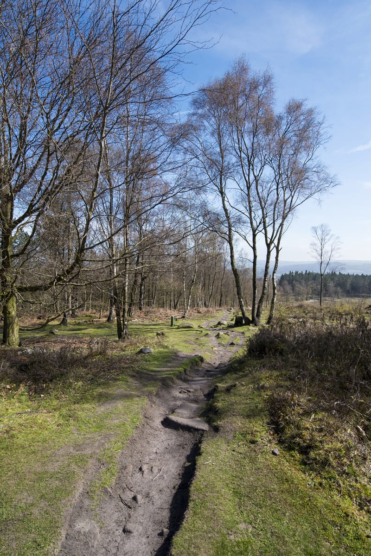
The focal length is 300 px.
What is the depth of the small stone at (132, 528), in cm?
293.8
